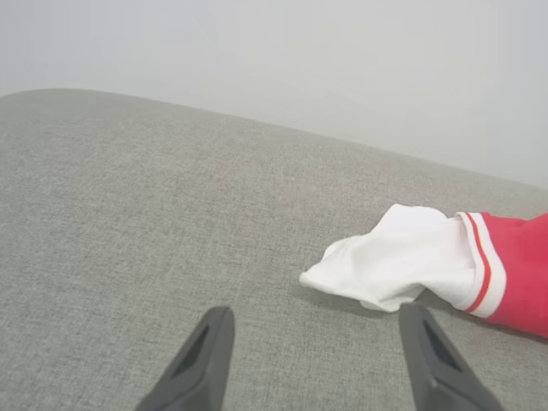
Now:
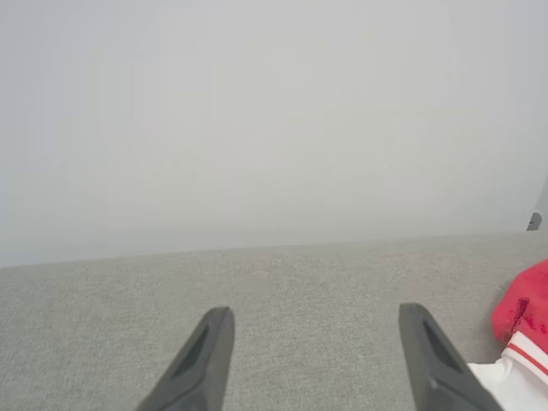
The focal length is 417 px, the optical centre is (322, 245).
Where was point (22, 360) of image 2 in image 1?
[165, 147]
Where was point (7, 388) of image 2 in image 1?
[151, 159]
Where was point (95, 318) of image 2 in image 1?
[227, 139]
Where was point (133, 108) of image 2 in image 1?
out of view
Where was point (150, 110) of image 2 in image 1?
out of view
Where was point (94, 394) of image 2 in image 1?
[219, 181]
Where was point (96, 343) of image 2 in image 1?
[225, 153]
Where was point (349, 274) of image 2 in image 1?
[455, 174]
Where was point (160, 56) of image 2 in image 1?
out of view
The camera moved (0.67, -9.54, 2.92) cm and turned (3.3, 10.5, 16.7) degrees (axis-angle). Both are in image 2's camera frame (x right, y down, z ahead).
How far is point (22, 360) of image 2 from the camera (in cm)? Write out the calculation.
Match in image 1: (165, 147)
Lens distortion: too large to triangulate
Depth ≈ 29.0 cm
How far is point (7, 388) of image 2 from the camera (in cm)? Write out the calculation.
Match in image 1: (151, 159)
Lens distortion: too large to triangulate
Depth ≈ 26.9 cm
